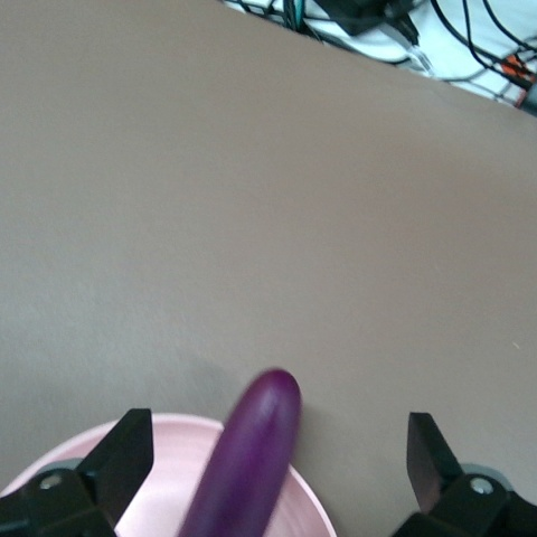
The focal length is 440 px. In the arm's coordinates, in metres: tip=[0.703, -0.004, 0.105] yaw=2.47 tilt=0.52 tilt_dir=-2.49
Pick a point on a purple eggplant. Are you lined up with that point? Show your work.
Purple eggplant: pixel (245, 472)
Where the gripper would land: (273, 442)
Gap right in the picture ≈ -0.014 m
Gap up in the picture ≈ -0.013 m
Picture right, in the arm's axes = (cos(yaw), sin(yaw)) = (cos(2.47), sin(2.47)) = (-0.783, 0.622)
Picture up, in the arm's axes = (-sin(yaw), cos(yaw)) = (-0.622, -0.783)
Move = gap right * picture right + gap up * picture up = -0.014 * (-0.783, 0.622) + (-0.013) * (-0.622, -0.783) = (0.019, 0.001) m
Target = tip + move = (0.703, -0.004) + (0.019, 0.001) = (0.722, -0.003) m
Distance to move = sqrt(0.019^2 + 0.001^2) = 0.019 m
Lined up (within 0.02 m)? 0.019 < 0.02, so yes
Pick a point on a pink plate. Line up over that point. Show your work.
Pink plate: pixel (184, 439)
Where the gripper would land: (273, 442)
Gap right in the picture ≈ -0.049 m
Gap up in the picture ≈ 0.004 m
Picture right, in the arm's axes = (cos(yaw), sin(yaw)) = (cos(2.47), sin(2.47)) = (-0.783, 0.622)
Picture up, in the arm's axes = (-sin(yaw), cos(yaw)) = (-0.622, -0.783)
Move = gap right * picture right + gap up * picture up = -0.049 * (-0.783, 0.622) + 0.004 * (-0.622, -0.783) = (0.036, -0.034) m
Target = tip + move = (0.703, -0.004) + (0.036, -0.034) = (0.739, -0.038) m
Distance to move = sqrt(0.036^2 + (-0.034)^2) = 0.050 m
Already lined up (within 0.02 m)? 0.050 >= 0.02, so no
